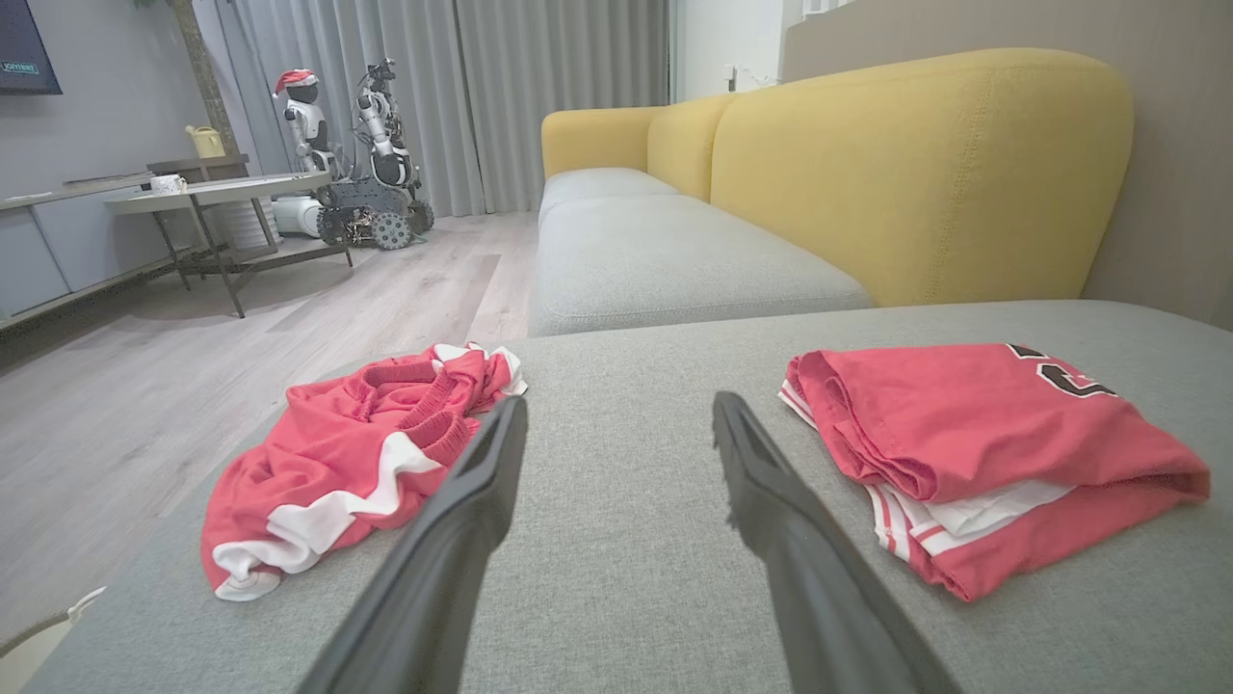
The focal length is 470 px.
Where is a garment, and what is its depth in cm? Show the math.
Location: (962, 433)
Opposite edges: (956, 345), (1050, 563)
Span in the image = √((1050 − 956)² + (563 − 345)²) = 237 px
True span ≈ 15.0 cm
Depth = focal length × true span ÷ span in the image = 470 × 15.0 ÷ 237 = 29.7 cm
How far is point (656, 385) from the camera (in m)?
0.411
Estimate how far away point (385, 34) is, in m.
3.110
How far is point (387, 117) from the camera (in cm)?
256.9
